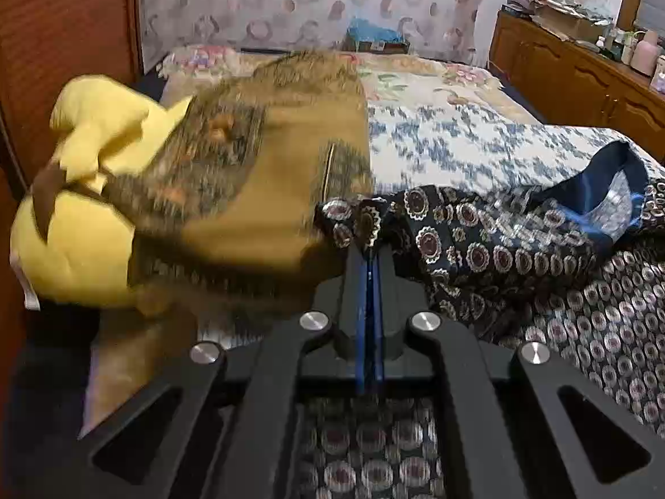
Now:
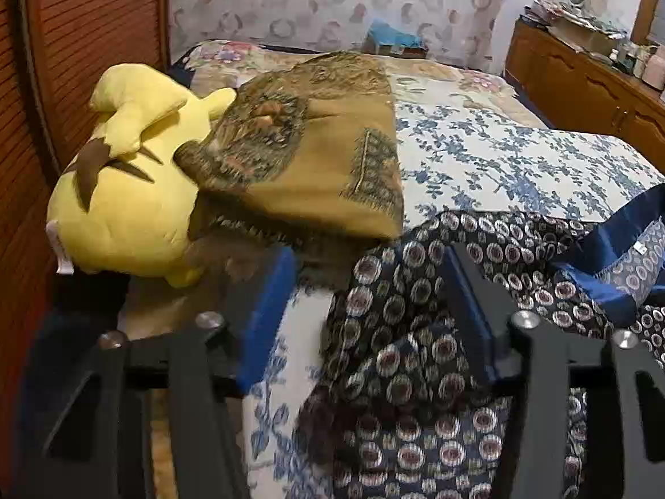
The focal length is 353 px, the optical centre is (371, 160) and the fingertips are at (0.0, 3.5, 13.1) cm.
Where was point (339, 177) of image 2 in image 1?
[296, 207]
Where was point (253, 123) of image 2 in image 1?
[203, 141]
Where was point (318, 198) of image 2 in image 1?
[268, 236]
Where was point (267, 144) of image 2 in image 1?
[218, 166]
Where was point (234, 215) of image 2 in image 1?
[173, 259]
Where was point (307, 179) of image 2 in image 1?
[257, 213]
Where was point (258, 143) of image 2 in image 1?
[208, 165]
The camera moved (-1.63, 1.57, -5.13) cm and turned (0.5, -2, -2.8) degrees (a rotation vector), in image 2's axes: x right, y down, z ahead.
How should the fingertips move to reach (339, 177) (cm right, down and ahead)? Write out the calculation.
Same point in image 1: (296, 207)
Lens distortion: small
Corrected for the turn = (296, 207) rotated by (-0.5, 2, 2.8) degrees = (306, 206)
Disparity in x = 306 - 339 = -33 px
Pixels from centre = 306 - 371 = -65 px
Depth = (focal length × move right - pixels from centre × move ahead) / disparity = (353 × (-1.63) - (-65) × (-5.13)) / (-33) = (-575.39 - 333.45) / (-33) = -908.84 / (-33) = 27.5 cm
Right of the camera = (x - centre x) × depth / focal length = (339 - 371) × 27.5 / 353 = -2.5 cm
Down from the camera = (y - centre y) × depth / focal length = (177 - 160) × 27.5 / 353 = 1.3 cm
Offset = (right, down, depth) - fingertips = (-2.5, 1.3, 27.5) - (0.0, 3.5, 13.1) = (-2.5, -2.2, 14.4) cm
Between the fingers? no
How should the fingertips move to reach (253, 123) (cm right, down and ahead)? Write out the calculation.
Same point in image 1: (203, 141)
Lens distortion: too large to triangulate
Depth ≈ 33.4 cm
Right of the camera ≈ -11.7 cm
Down from the camera ≈ -3.6 cm
Offset = (right, down, depth) - fingertips = (-11.7, -3.6, 33.4) - (0.0, 3.5, 13.1) = (-11.7, -7.1, 20.3) cm
Between the fingers? no
